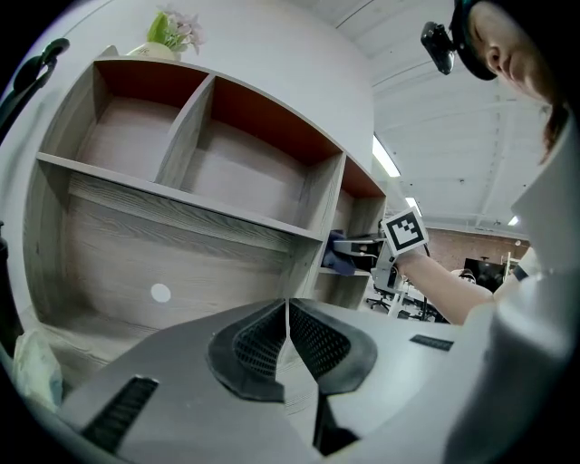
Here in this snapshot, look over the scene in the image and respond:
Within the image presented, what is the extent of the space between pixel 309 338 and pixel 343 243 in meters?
0.23

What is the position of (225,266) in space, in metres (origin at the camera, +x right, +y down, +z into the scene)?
(-0.149, 0.084, 0.306)

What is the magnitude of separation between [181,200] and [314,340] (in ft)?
0.67

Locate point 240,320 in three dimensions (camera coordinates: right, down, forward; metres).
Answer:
(-0.028, 0.052, 0.070)

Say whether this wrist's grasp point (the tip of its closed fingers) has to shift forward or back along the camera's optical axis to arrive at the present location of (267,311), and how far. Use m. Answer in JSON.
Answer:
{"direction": "back", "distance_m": 0.024}

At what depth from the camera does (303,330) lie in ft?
0.28

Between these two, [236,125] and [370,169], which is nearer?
[236,125]

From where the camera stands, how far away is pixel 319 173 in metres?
0.34

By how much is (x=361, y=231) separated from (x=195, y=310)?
0.57 meters

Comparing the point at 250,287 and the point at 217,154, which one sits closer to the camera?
the point at 217,154

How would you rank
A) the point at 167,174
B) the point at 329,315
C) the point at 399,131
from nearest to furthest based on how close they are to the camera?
the point at 329,315, the point at 167,174, the point at 399,131

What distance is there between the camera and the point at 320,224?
0.30 m

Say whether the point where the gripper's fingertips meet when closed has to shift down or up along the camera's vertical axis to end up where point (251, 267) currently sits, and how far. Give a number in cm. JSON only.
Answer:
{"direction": "down", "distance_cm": 3.9}

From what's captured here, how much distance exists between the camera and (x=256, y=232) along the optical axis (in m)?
0.32

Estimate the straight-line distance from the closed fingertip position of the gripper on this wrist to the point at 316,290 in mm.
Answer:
396

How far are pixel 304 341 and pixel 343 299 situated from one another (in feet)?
1.50

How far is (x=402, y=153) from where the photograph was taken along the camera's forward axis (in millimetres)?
1769

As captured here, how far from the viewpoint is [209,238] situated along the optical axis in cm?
28.1

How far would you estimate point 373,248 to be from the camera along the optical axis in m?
0.24

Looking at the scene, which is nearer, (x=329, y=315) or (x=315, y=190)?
(x=329, y=315)

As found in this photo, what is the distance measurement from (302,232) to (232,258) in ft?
0.60

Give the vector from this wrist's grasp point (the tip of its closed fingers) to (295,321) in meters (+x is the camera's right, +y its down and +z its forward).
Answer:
(-0.001, 0.016, -0.015)

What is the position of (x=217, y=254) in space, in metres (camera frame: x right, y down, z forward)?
(-0.163, 0.051, 0.293)

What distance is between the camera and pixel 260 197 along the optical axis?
33.6 cm

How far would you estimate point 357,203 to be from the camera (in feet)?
1.66

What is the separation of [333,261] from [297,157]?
29.8 cm

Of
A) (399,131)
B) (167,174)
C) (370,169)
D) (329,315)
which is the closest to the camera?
(329,315)
